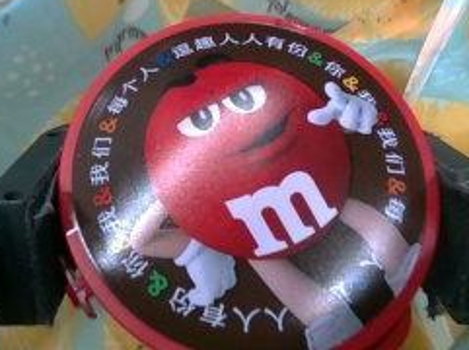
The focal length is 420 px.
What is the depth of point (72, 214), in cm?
6.6
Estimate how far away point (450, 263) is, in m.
0.070
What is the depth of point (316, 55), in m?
0.077
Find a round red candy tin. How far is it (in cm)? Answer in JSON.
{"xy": [242, 185], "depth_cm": 6.7}
